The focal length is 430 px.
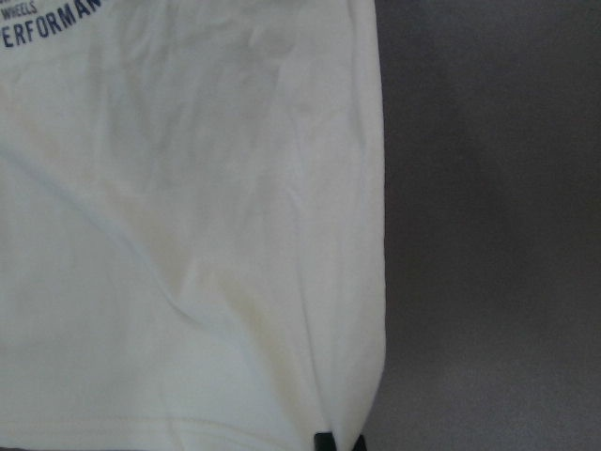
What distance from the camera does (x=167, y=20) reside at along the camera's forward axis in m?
0.209

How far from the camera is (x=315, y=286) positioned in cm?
19.0

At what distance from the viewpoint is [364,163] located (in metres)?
0.199

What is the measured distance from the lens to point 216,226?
22.0cm

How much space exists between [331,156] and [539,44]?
0.329 ft

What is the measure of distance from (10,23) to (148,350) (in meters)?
0.186

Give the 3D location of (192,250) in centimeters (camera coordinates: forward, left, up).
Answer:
(22.2, 5.6, -1.3)

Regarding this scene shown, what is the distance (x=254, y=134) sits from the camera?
210mm

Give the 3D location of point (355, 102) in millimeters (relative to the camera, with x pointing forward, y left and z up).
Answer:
(199, -25, 56)

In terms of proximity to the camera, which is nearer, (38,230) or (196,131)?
(196,131)

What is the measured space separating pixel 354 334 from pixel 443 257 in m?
0.067

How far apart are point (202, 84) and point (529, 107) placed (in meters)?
0.150

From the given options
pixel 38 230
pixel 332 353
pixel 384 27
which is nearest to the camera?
pixel 332 353

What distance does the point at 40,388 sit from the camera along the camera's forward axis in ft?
0.822

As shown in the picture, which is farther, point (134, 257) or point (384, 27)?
point (134, 257)

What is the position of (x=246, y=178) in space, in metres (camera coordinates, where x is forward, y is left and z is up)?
(0.214, 0.027, 0.023)

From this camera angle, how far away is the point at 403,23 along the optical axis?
19.3 cm

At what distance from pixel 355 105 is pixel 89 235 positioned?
0.155 meters

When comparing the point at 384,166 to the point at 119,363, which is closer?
the point at 384,166

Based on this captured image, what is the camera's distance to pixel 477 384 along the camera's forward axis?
211mm

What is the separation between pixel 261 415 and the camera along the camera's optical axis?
8.49 inches

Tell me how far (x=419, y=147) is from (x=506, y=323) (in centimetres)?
9.3

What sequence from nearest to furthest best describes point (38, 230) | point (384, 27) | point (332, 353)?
point (332, 353), point (384, 27), point (38, 230)
